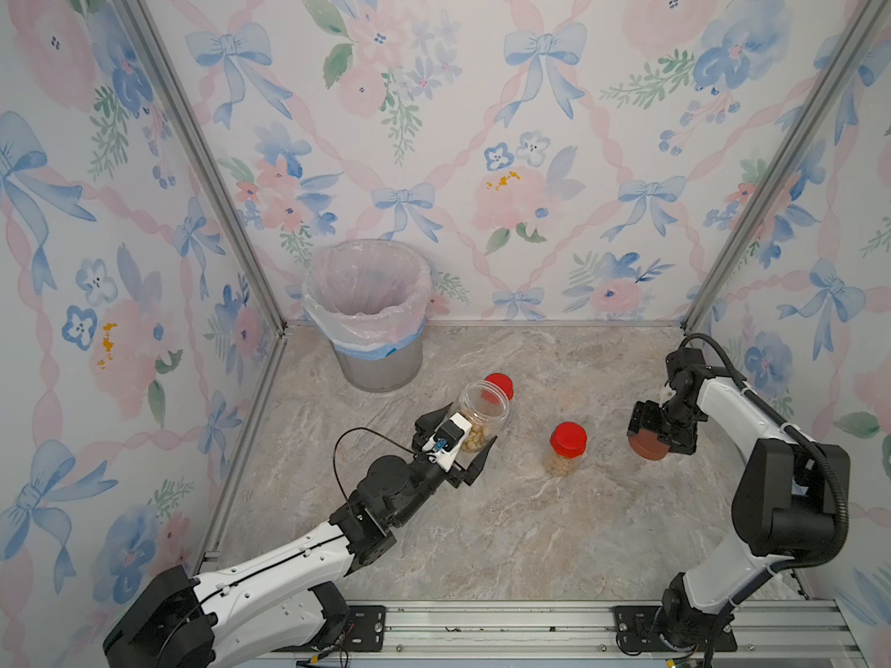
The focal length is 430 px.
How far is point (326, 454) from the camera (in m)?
0.978
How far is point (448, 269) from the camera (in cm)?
113.7
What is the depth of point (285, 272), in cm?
113.9
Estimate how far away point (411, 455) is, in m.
0.975
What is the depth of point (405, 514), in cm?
62.0
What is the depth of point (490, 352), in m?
1.172
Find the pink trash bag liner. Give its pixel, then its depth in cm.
(370, 298), 106.9 cm
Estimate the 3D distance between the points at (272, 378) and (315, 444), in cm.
26.0
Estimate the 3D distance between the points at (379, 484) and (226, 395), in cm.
62.2
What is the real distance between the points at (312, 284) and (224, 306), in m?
0.235
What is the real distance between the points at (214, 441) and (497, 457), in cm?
63.2
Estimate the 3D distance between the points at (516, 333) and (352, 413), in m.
0.499
